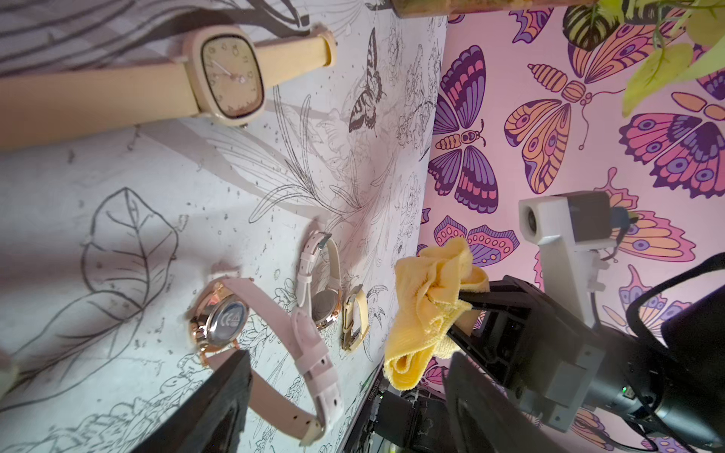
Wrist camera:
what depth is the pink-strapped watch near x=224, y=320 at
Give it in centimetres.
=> 12 centimetres
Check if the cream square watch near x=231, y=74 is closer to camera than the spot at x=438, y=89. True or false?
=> true
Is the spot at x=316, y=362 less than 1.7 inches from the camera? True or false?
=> false
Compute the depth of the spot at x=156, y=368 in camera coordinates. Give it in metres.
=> 0.11 metres
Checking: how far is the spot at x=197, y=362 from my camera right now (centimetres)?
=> 12 centimetres
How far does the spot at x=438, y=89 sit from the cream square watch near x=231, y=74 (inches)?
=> 20 inches
